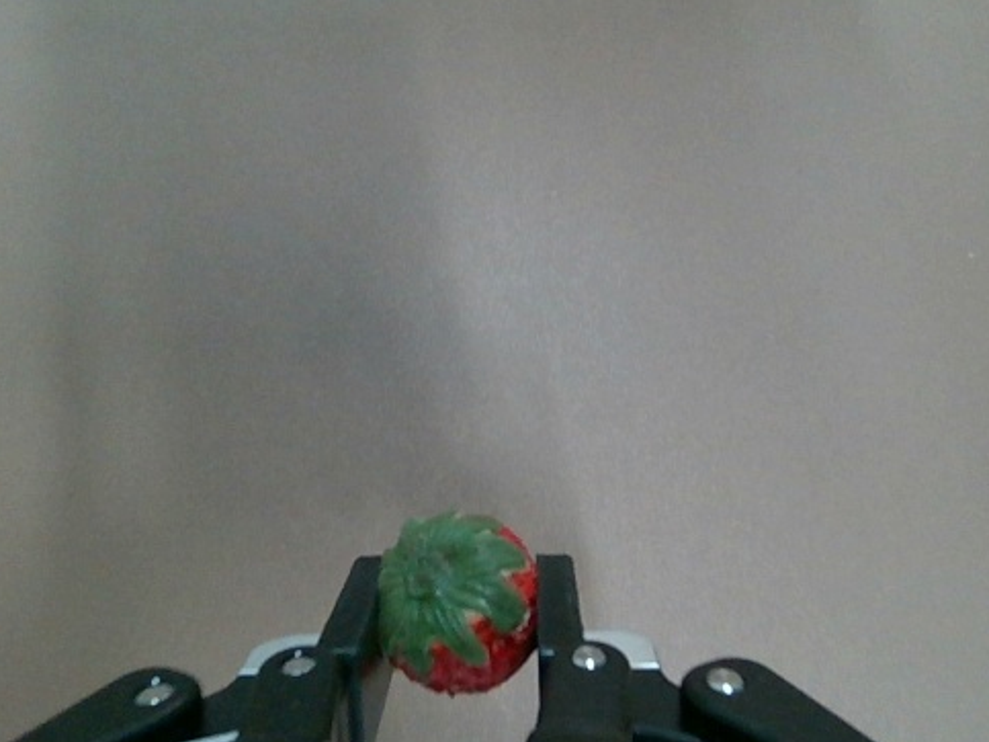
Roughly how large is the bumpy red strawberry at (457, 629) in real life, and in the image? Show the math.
Physical size ≈ 2.9 cm
Edges: (457, 515), (457, 691)
Size in the image = 691 − 515 = 176 px
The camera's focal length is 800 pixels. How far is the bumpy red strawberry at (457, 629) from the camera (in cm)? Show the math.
Depth = focal length × physical size ÷ size in the image = 800 × 2.9 ÷ 176 = 13.2 cm
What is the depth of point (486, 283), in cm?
22.7
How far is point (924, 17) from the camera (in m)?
0.266
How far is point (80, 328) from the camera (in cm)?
21.7
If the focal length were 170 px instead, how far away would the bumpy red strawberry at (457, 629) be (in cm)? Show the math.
Depth = focal length × physical size ÷ size in the image = 170 × 2.9 ÷ 176 = 2.8 cm
